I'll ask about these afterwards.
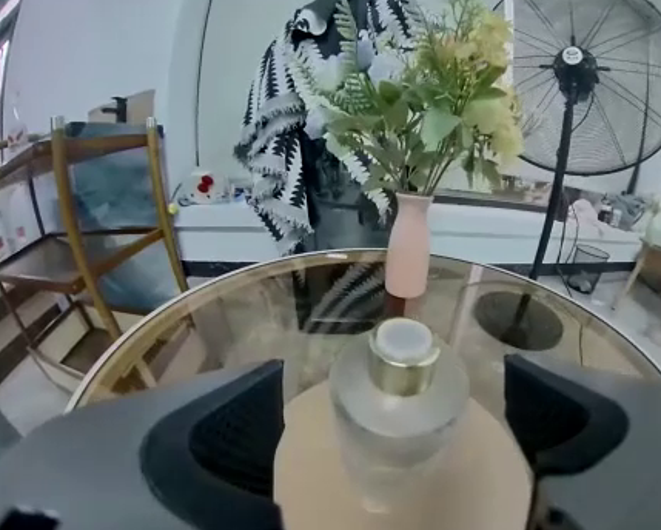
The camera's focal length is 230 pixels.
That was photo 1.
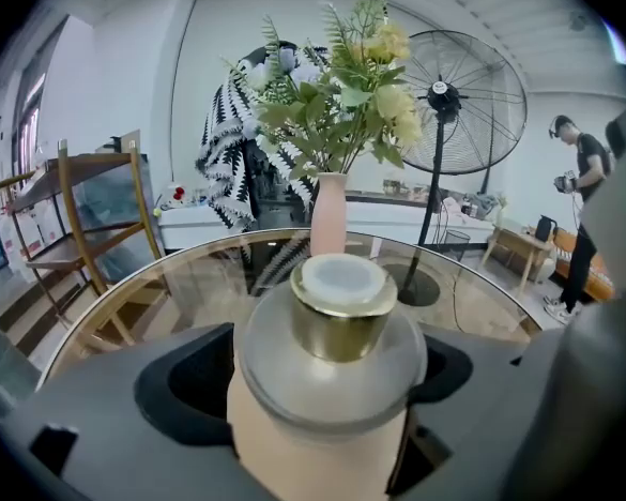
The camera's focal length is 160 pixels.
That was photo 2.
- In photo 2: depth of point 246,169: 502mm.
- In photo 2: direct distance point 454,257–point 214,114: 1939mm.
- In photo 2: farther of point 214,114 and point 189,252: Point 214,114.
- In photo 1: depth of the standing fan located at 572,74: 334mm.
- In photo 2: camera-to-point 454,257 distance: 1235mm.
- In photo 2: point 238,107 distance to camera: 389mm.
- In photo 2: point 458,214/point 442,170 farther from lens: Point 458,214.
